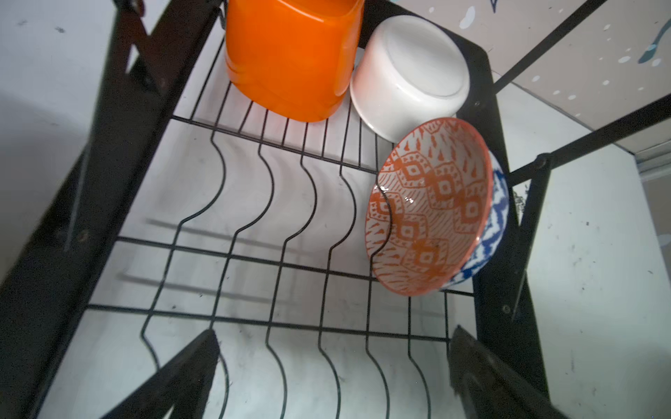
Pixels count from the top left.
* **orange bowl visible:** 1
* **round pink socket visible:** 0
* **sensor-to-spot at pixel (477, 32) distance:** 38.1 centimetres
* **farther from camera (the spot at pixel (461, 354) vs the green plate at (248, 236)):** not in frame
